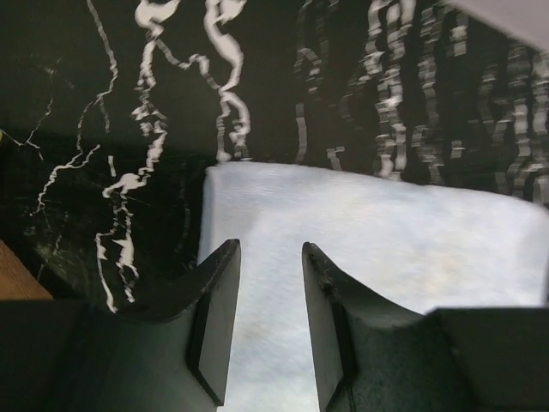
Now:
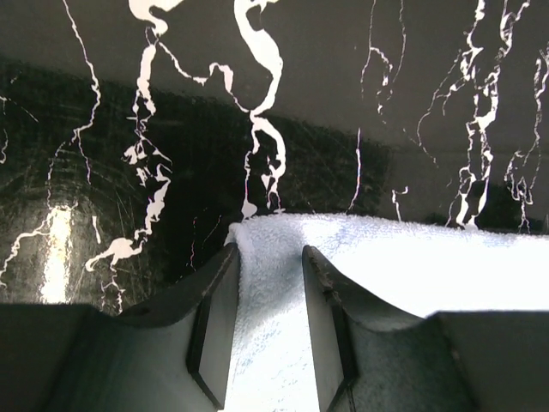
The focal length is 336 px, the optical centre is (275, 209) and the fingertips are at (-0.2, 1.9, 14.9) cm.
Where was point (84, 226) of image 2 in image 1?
[103, 162]
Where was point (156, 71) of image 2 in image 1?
[156, 58]
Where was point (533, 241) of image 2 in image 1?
[443, 190]
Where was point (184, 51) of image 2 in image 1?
[174, 46]
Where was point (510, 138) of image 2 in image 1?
[413, 115]
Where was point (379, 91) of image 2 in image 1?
[312, 78]
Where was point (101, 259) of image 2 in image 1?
[115, 189]
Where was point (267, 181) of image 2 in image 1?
[234, 137]
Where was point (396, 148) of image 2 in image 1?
[326, 118]
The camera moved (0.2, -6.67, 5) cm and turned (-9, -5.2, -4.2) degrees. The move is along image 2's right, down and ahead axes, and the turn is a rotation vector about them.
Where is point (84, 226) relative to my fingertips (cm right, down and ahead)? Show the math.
In image 1: (103, 162)
Lens distortion: small
Corrected for the turn = (103, 162) rotated by (9, 5.2, 4.2) degrees = (140, 98)
Disparity in y = 98 - 226 = -128 px
Pixels from centre = 98 - 209 = -111 px
Depth = (focal length · move down - pixels from centre · move ahead) / disparity = (336 · (-6.67) - (-111) · 5) / (-128) = (-2241.12 - (-555)) / (-128) = -1686.12 / (-128) = 13.2 cm
Right of the camera ≈ -7.7 cm
Down from the camera ≈ 0.7 cm
Offset = (right, down, depth) - fingertips = (-7.7, 0.7, 13.2) - (-0.2, 1.9, 14.9) = (-7.5, -1.2, -1.7) cm
Between the fingers? no
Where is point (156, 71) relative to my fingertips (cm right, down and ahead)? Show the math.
In image 1: (156, 58)
Lens distortion: small
Corrected for the turn = (156, 58) rotated by (9, 5.2, 4.2) degrees = (194, -14)
Disparity in y = -14 - 71 = -85 px
Pixels from centre = -14 - 209 = -223 px
Depth = (focal length · move down - pixels from centre · move ahead) / disparity = (336 · (-6.67) - (-223) · 5) / (-85) = (-2241.12 - (-1115)) / (-85) = -1126.12 / (-85) = 13.2 cm
Right of the camera = (x - centre x) · depth / focal length = (156 - 275) · 13.2 / 336 = -4.7 cm
Down from the camera = (y - centre y) · depth / focal length = (71 - 209) · 13.2 / 336 = -5.4 cm
Offset = (right, down, depth) - fingertips = (-4.7, -5.4, 13.2) - (-0.2, 1.9, 14.9) = (-4.5, -7.3, -1.7) cm
Between the fingers? no
